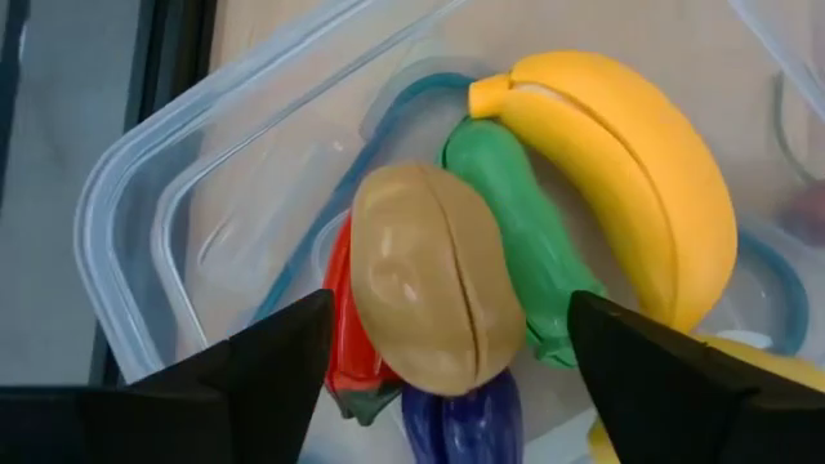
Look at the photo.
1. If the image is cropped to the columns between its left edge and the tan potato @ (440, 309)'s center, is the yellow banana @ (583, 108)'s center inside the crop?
no
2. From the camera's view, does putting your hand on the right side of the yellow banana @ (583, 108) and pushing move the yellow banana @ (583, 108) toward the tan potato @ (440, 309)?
yes
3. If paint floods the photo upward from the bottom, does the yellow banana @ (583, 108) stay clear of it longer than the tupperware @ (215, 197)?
yes
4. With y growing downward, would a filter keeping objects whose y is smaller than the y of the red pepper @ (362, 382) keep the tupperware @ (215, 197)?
yes
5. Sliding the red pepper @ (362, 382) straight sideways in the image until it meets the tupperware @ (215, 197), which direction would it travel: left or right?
left
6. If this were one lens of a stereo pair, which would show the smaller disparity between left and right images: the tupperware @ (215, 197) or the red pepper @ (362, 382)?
the tupperware
